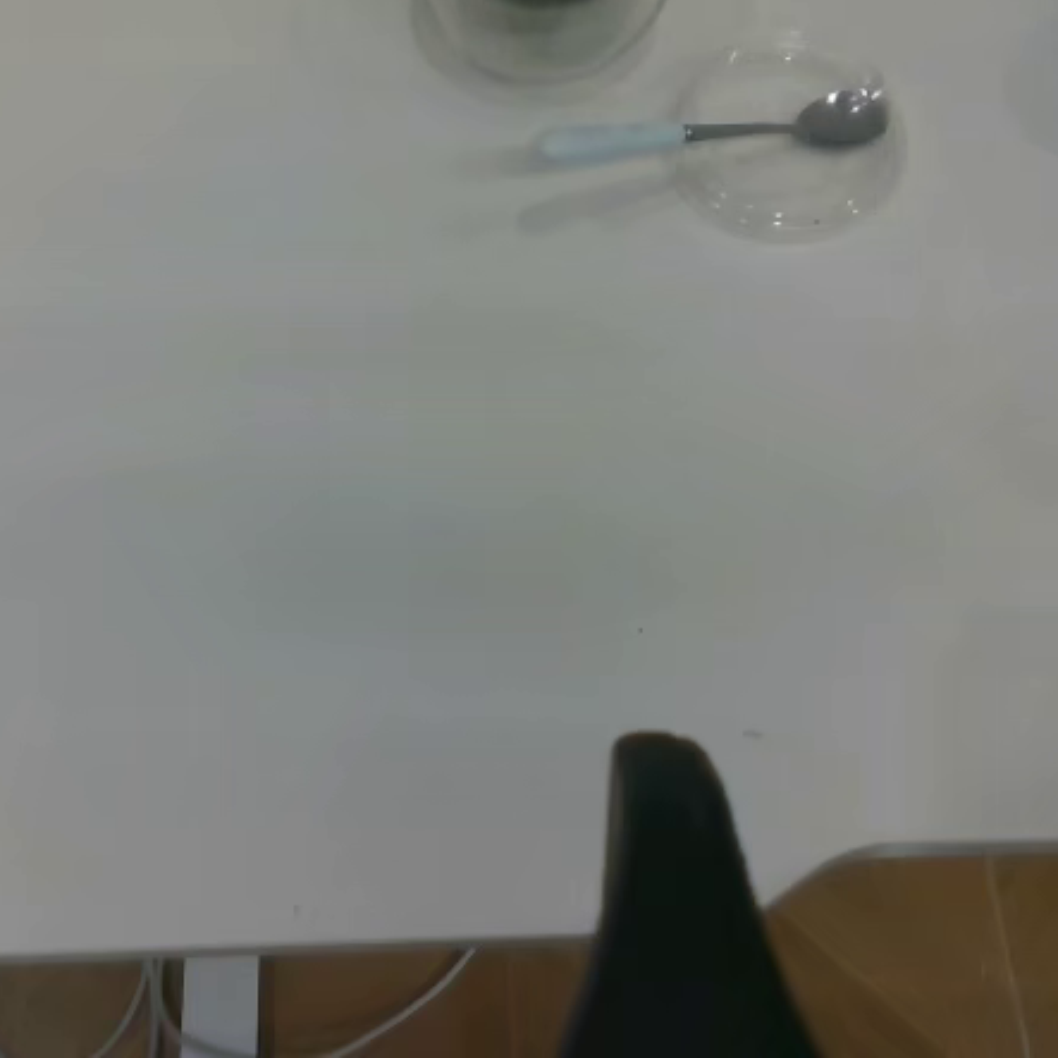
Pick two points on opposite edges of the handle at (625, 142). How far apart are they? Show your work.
True size ≈ 5.8 cm
Edges: (536, 148), (686, 138)
Size in the image = √((686 − 536)² + (148 − 138)²) = 150 px
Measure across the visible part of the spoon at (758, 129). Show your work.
True size ≈ 13.4 cm
Edges: (542, 159), (890, 112)
Size in the image = √((890 − 542)² + (159 − 112)²) = 351 px
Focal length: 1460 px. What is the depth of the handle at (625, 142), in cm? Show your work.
Depth = focal length × true size ÷ size in the image = 1460 × 5.8 ÷ 150 = 56.5 cm
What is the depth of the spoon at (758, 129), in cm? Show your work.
Depth = focal length × true size ÷ size in the image = 1460 × 13.4 ÷ 351 = 55.7 cm
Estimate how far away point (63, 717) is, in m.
0.49
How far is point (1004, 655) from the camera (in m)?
0.48
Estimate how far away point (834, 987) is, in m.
1.19
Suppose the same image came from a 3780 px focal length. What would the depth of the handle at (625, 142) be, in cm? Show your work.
Depth = focal length × true size ÷ size in the image = 3780 × 5.8 ÷ 150 = 146.2 cm
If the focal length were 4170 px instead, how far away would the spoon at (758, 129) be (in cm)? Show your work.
Depth = focal length × true size ÷ size in the image = 4170 × 13.4 ÷ 351 = 159.2 cm
